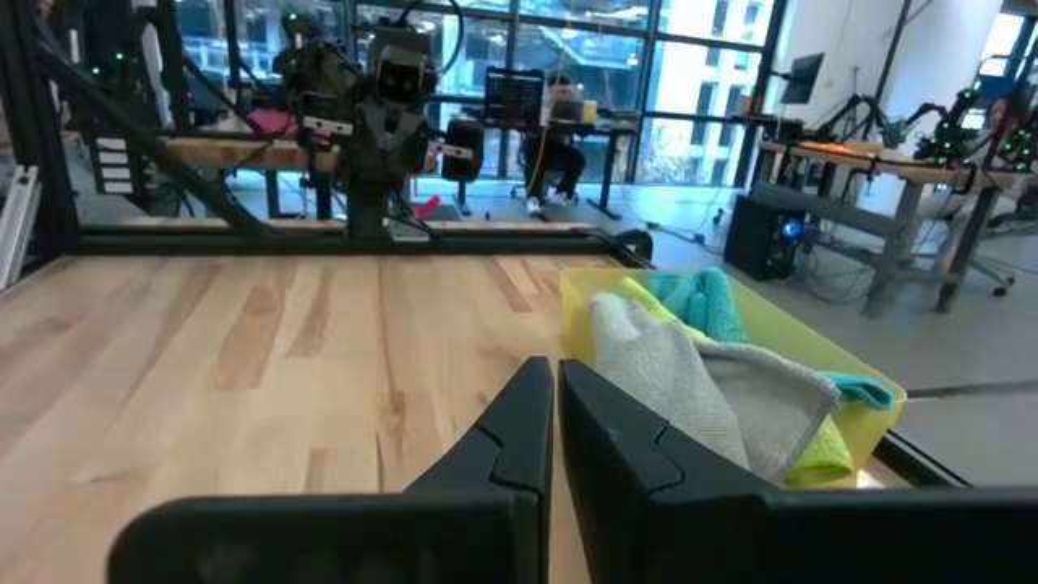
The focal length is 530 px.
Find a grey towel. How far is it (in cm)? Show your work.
Location: (737, 396)
Endpoints: (593, 326), (811, 435)
Apparent span = √((811 - 593)² + (435 - 326)²) = 244 px
True span ≈ 14.7 cm
Depth = focal length · true span / apparent span = 530 · 14.7 / 244 = 31.9 cm
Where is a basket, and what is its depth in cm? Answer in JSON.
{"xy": [776, 331], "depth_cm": 45.8}
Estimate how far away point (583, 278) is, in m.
0.520
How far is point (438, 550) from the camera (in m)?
0.036
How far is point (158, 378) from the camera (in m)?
0.388
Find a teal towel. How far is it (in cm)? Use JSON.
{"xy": [693, 297], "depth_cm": 53.7}
